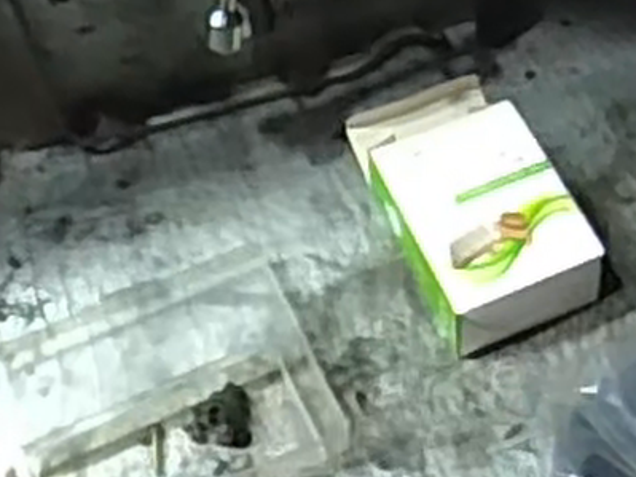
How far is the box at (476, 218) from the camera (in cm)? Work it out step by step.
Endpoints: (422, 93), (538, 330)
Physical span ≈ 15.5 cm
Span in pixels = √((538 − 422)² + (330 − 93)²) = 264 px
Focal length ≈ 1270 px
Depth = focal length × physical span / span in pixels = 1270 × 15.5 / 264 = 74.6 cm
